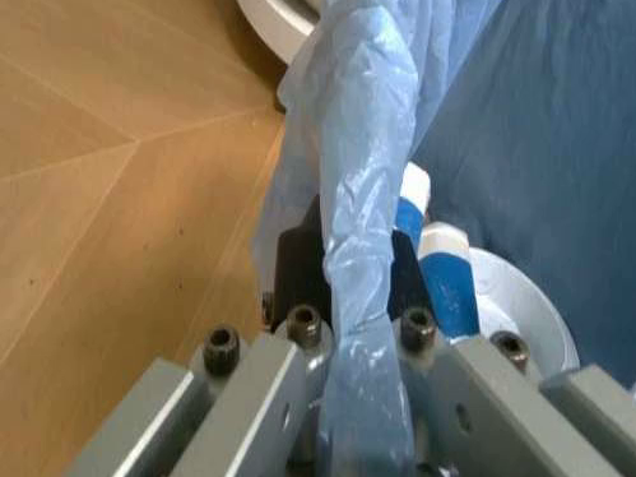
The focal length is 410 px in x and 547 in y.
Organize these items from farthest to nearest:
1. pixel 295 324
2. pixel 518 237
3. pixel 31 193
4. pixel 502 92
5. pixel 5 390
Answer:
pixel 31 193 → pixel 5 390 → pixel 518 237 → pixel 502 92 → pixel 295 324

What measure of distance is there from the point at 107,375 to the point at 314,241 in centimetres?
35.2

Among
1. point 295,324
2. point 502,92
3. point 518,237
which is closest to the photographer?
point 295,324

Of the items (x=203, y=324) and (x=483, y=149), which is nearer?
(x=483, y=149)

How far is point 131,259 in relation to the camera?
43.6 centimetres

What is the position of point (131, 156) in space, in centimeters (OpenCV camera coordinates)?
(-22.1, -7.3, 47.8)

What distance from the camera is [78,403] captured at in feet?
1.245

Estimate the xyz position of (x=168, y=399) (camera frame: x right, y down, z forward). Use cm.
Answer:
(-2.8, 2.2, 7.5)

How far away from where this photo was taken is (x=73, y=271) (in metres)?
0.420

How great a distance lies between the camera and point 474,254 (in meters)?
0.250

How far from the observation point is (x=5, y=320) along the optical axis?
39.1cm

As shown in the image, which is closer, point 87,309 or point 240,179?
point 87,309

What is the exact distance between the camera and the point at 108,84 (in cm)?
50.6

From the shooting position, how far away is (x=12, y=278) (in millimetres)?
406

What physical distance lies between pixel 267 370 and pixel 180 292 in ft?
1.244

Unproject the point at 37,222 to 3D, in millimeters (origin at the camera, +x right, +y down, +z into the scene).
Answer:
(-303, -13, 430)

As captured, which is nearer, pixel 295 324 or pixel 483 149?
pixel 295 324

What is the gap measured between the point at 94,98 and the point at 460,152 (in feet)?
1.476

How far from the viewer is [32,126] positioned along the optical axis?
1.533 ft

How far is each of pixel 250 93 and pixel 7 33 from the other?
0.319 metres

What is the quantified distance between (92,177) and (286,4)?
0.266 metres

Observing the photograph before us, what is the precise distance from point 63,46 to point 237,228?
30.2 cm

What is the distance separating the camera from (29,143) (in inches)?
18.07
